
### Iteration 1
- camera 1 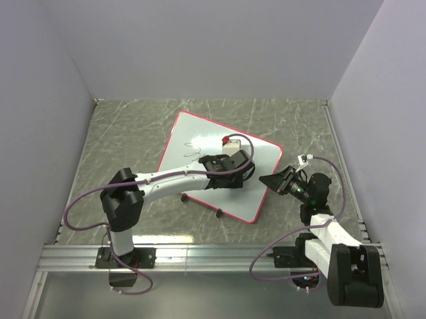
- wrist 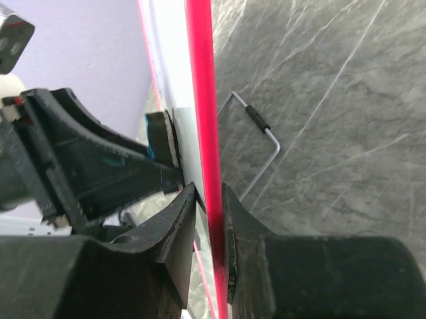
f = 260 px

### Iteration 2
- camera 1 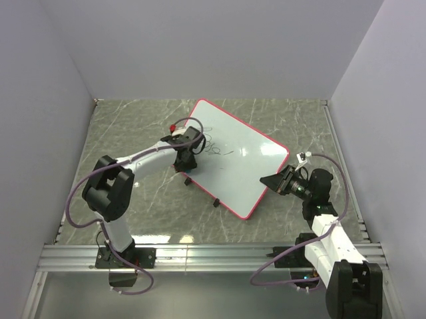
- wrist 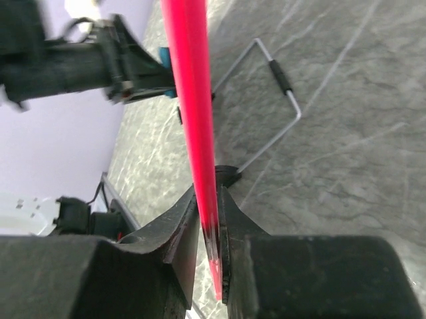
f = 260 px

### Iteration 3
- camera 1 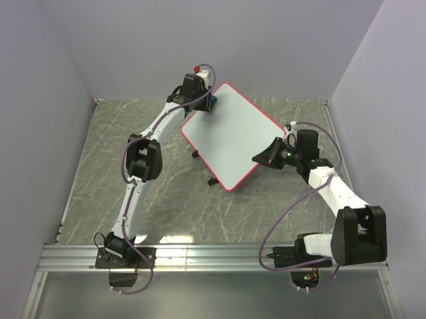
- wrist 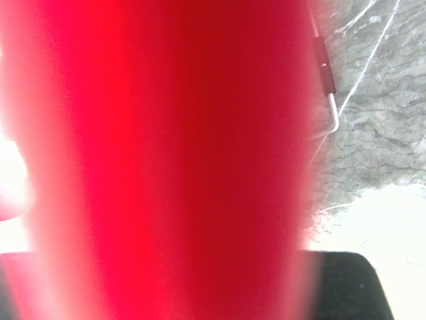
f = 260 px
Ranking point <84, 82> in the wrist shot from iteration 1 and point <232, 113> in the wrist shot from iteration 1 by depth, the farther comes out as point <84, 82> in the wrist shot from iteration 1.
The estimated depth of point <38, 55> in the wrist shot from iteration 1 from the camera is 706 millimeters.
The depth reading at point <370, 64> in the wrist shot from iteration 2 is 214 millimeters.
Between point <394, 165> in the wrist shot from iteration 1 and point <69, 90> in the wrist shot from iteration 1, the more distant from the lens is point <69, 90> in the wrist shot from iteration 1.
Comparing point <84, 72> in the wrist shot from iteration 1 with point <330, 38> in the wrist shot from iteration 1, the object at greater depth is point <84, 72> in the wrist shot from iteration 1.
